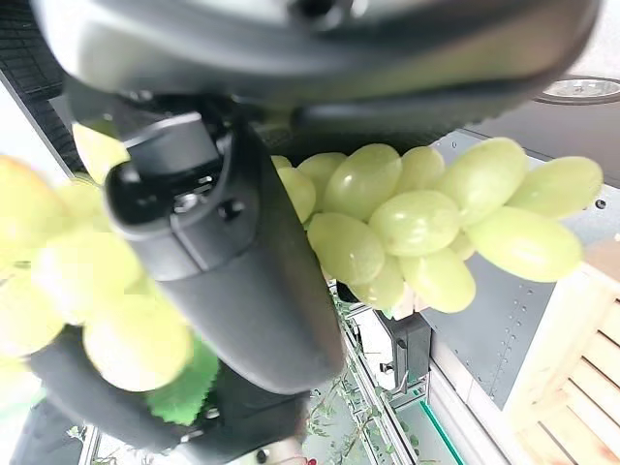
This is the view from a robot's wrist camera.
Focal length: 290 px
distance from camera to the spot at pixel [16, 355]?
3.4 in

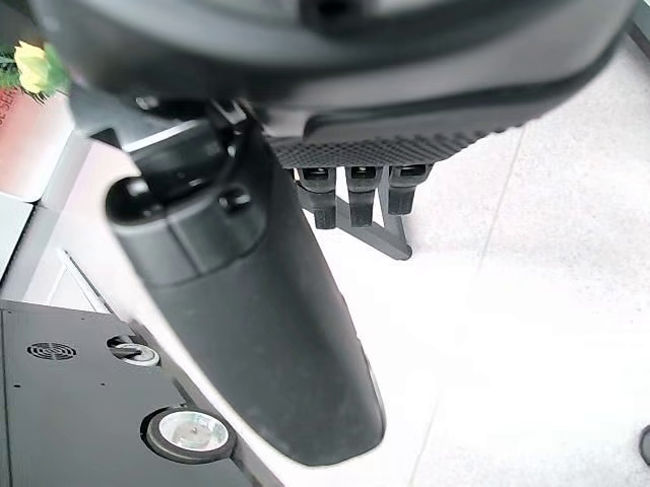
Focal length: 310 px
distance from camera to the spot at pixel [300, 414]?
2.7 in

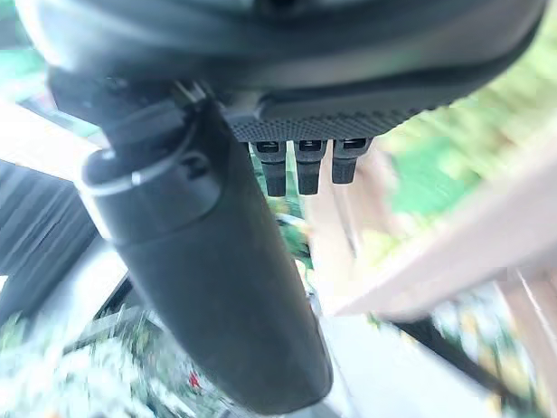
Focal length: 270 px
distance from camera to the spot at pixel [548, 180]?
4.7 in

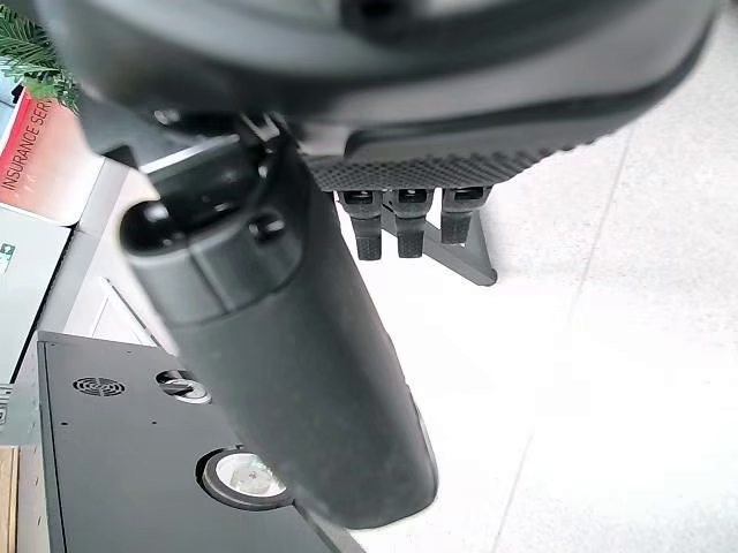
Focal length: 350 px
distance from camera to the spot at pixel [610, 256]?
17.4 in

